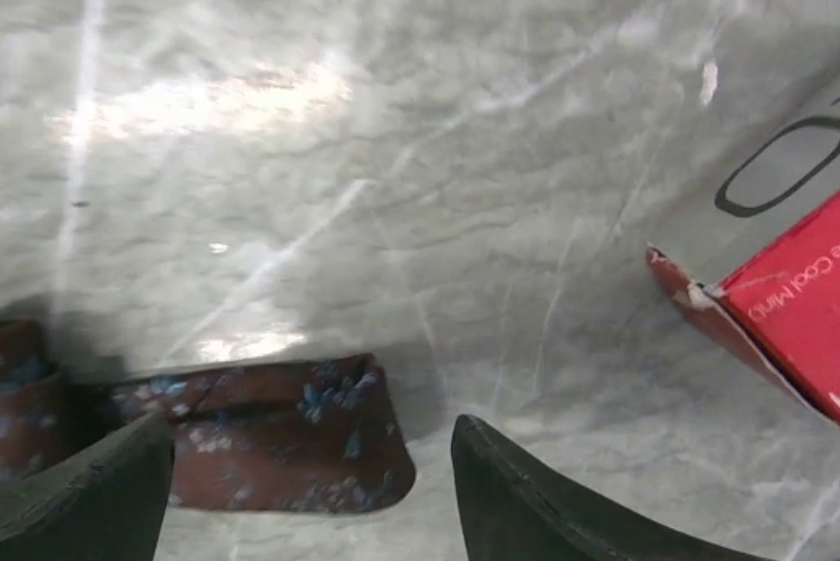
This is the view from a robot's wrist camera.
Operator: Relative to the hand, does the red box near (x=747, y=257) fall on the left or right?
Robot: right
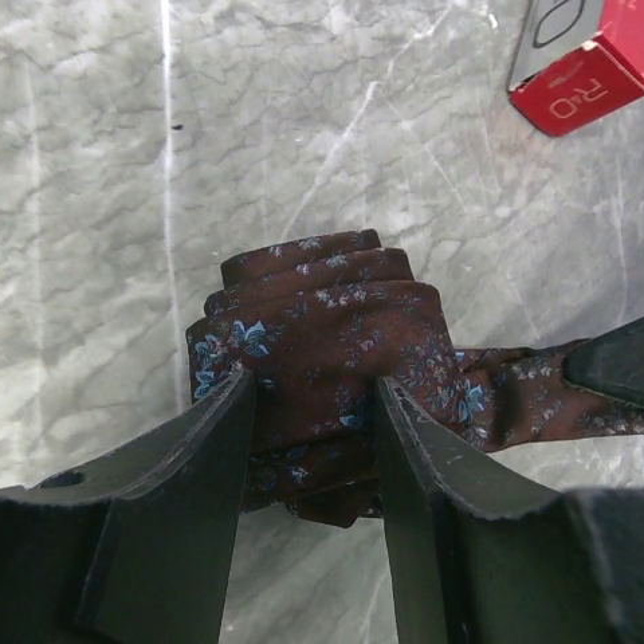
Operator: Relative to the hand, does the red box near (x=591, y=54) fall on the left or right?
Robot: right
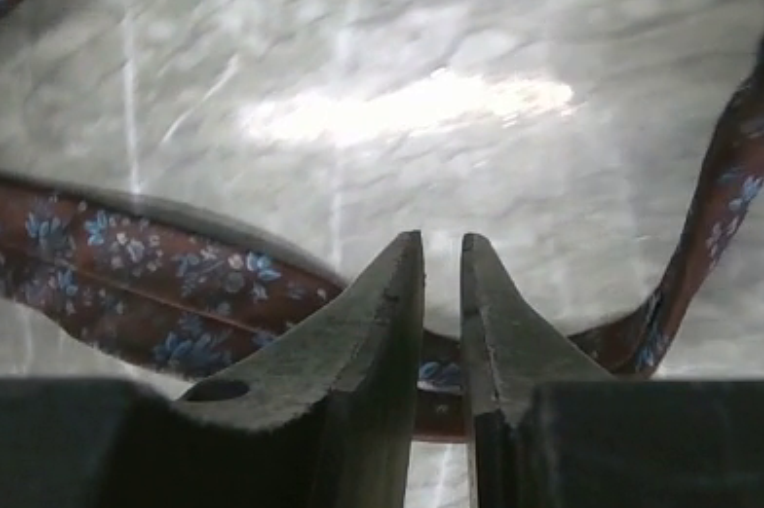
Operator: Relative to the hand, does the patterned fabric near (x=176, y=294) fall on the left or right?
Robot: left
